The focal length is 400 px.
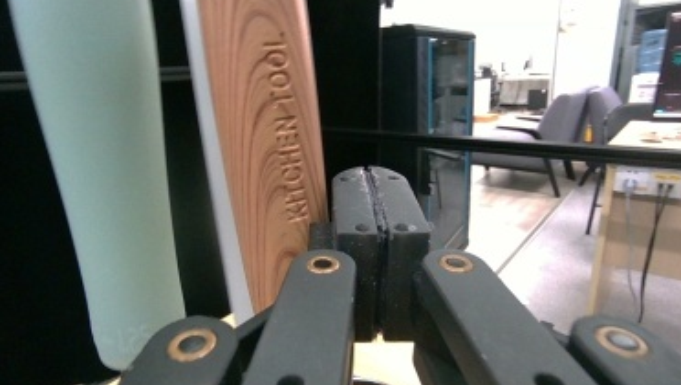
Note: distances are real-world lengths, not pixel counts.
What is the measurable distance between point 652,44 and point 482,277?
4230mm

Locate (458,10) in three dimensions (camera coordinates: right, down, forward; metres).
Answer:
(1.318, -2.033, 4.396)

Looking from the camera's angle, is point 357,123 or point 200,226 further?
point 357,123

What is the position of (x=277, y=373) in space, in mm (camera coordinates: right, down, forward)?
(-8, 23, 50)

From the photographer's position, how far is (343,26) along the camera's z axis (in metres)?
1.334

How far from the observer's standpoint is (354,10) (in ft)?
4.279

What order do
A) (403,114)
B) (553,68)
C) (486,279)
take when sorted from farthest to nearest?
(553,68), (403,114), (486,279)

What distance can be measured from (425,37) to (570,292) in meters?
1.305

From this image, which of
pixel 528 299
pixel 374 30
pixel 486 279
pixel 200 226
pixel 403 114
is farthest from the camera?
pixel 528 299

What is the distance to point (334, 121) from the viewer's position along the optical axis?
1457 millimetres

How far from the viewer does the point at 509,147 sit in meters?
1.048

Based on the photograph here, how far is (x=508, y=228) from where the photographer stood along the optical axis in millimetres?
2509

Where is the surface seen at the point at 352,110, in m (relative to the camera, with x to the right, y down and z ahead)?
(0.043, -0.291, 1.420)

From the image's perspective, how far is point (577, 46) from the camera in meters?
3.977

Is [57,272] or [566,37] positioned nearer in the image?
[57,272]

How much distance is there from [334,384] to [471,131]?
2155mm

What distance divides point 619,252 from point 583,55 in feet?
11.177

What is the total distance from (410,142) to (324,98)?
38.8cm

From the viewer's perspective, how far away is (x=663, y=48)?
4.299ft

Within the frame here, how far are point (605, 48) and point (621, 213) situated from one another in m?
3.372

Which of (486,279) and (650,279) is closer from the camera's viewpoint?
(486,279)

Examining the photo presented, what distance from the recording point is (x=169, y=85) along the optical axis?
106.3 cm

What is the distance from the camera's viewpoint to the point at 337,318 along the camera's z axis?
60mm
